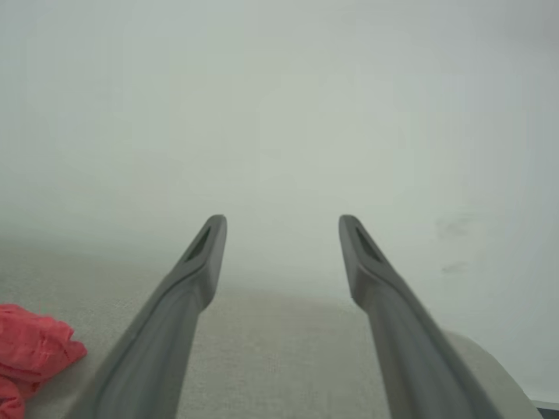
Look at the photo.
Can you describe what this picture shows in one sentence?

Two grey gripper fingers are spread open above a speckled grey surface in front of a plain pale wall, with a crumpled piece of red fabric at the lower left.

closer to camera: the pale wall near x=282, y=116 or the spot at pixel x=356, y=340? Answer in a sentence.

The spot at pixel x=356, y=340 is nearer.

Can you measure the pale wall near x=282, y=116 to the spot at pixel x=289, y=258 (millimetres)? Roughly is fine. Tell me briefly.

About 298 mm, straight-line.

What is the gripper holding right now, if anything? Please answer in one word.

Nothing

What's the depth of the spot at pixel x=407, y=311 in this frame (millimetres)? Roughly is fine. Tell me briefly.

Approximately 68 mm.

